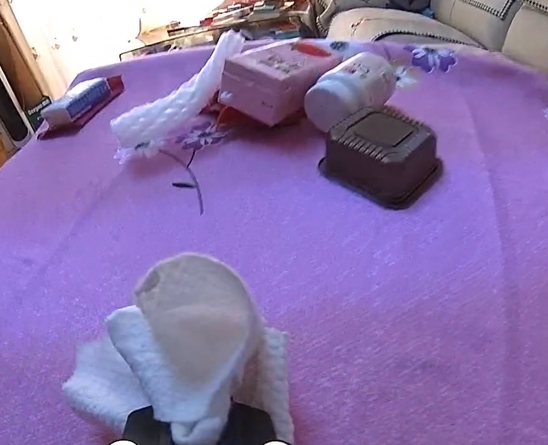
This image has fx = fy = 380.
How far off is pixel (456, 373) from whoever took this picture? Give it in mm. 141 mm
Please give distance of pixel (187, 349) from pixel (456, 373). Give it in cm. 11.6 cm
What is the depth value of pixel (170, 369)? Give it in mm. 91 mm
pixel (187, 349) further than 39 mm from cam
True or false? True
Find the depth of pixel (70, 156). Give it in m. 0.336 m
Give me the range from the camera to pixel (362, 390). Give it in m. 0.141 m
